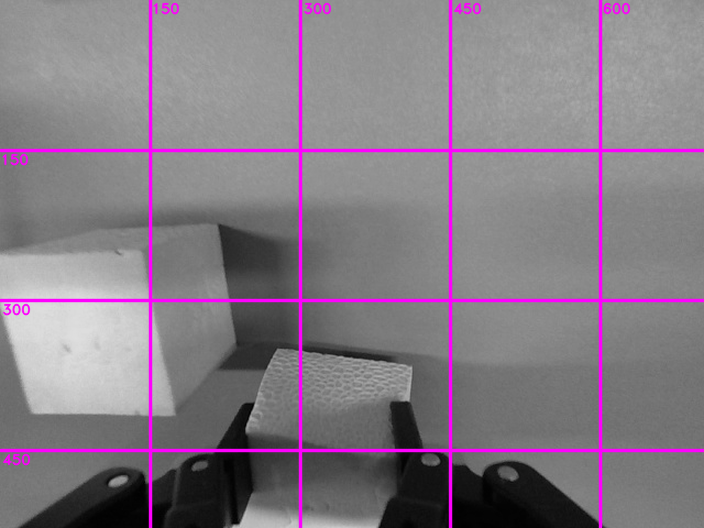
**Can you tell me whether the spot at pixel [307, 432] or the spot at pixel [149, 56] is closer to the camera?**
spot at pixel [307, 432]

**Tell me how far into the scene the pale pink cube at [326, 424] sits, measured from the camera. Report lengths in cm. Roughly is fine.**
14

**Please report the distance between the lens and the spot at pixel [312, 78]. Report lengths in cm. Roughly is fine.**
17

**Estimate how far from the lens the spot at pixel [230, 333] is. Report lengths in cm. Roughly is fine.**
20

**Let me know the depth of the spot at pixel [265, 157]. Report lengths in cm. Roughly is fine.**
18

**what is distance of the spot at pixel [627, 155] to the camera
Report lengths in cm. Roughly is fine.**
17

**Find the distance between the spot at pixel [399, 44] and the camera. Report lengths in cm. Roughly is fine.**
17

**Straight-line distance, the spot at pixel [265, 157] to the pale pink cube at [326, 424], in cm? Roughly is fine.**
11

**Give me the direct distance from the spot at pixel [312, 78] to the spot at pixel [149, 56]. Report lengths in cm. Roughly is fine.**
7

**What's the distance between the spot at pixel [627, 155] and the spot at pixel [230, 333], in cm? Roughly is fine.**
18

